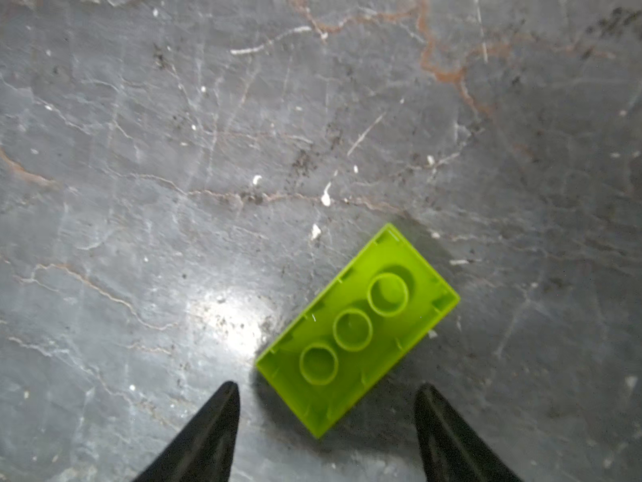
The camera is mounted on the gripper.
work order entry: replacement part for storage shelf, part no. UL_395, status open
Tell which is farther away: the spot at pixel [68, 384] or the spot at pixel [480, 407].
The spot at pixel [68, 384]
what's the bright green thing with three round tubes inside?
it's a plastic toy building brick, lying with its hollow underside facing up.
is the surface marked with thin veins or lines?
yes, it has thin pale and rusty lines running across it.
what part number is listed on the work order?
UL_395
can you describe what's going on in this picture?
a lime green toy brick lies upside down on a dark grey, marble-like surface with pale and reddish veins. two dark gripper fingertips reach in from the bottom edge, and a bright light reflects off the surface.
